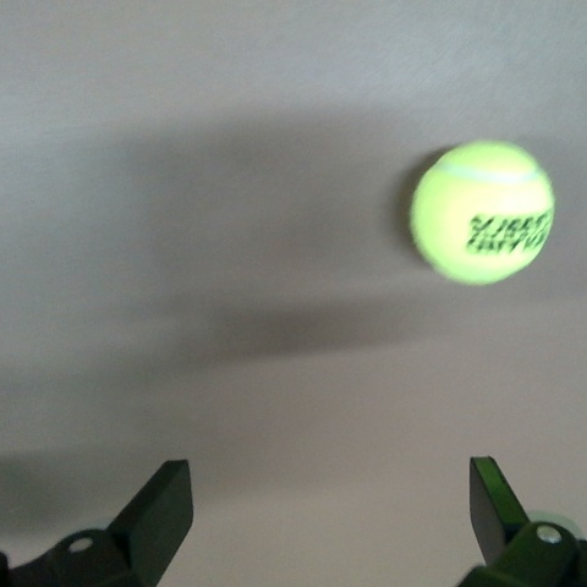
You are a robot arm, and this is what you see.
object width the tennis ball (mm) ... 67
the tennis ball camera range (mm) ... 208
